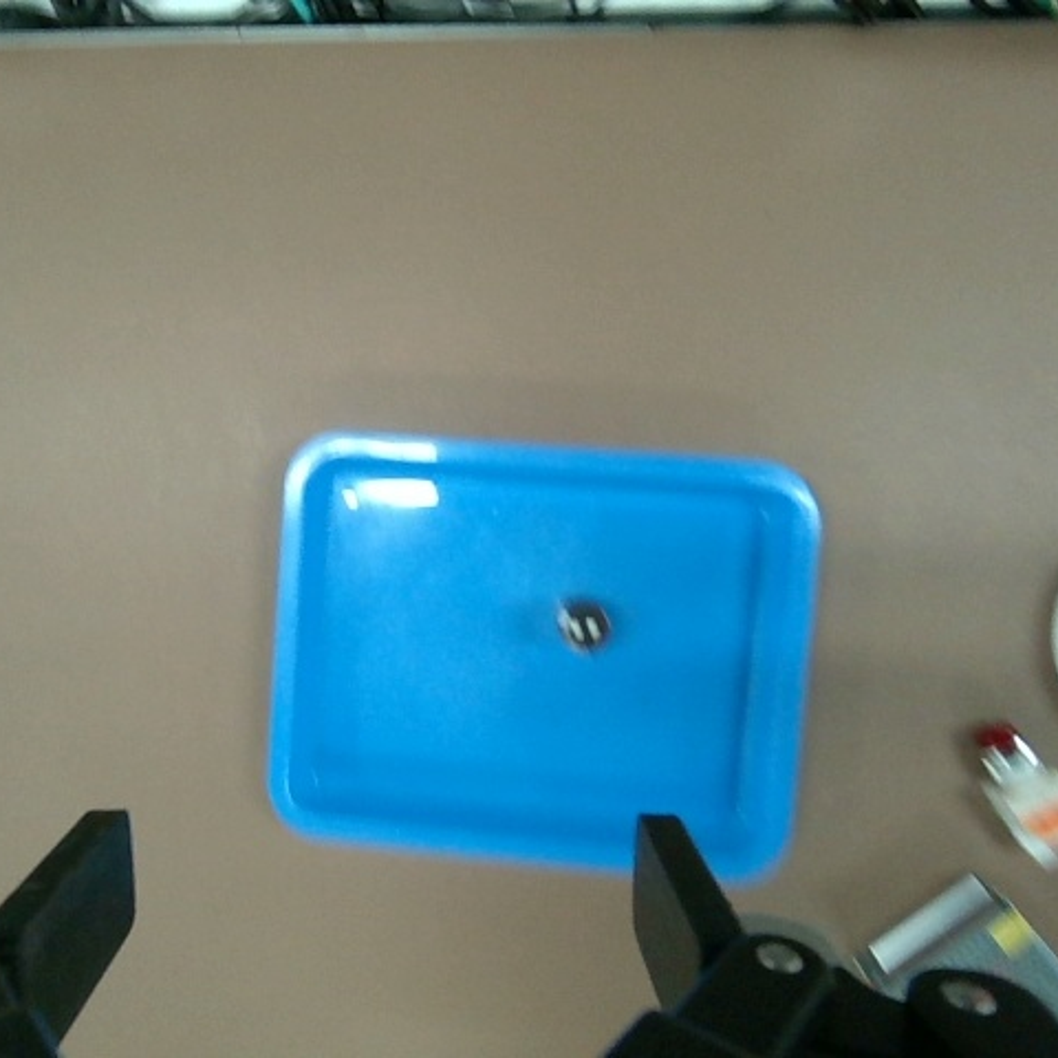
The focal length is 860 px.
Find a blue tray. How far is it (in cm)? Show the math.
Location: (545, 644)
Edge pixels: (277, 632), (804, 676)
Size in pixels = √((804 - 277)² + (676 - 632)²) = 529 px
Actual size ≈ 33.7 cm
Depth = focal length · actual size / size in pixels = 860 · 33.7 / 529 = 54.8 cm
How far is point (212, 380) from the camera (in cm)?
57.8
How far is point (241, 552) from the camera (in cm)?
58.3
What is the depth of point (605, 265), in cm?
55.4
